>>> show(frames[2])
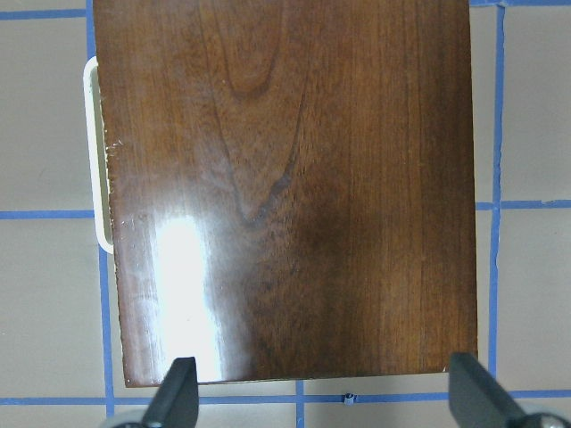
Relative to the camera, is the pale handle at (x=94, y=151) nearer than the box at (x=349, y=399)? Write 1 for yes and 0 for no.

1

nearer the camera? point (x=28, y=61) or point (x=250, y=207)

point (x=250, y=207)

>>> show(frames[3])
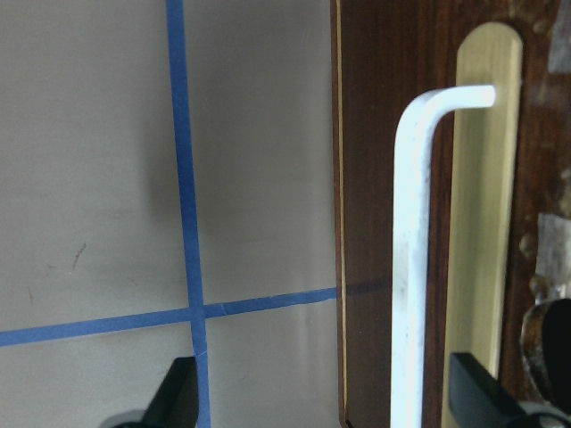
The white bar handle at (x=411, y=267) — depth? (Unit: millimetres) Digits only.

149

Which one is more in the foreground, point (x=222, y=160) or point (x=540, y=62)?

point (x=540, y=62)

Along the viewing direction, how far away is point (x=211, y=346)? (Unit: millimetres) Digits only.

304

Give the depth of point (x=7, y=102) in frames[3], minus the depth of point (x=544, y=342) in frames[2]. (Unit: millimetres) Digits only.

-279

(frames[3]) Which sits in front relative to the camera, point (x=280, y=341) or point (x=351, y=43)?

point (x=351, y=43)

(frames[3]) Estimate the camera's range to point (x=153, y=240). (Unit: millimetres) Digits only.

277

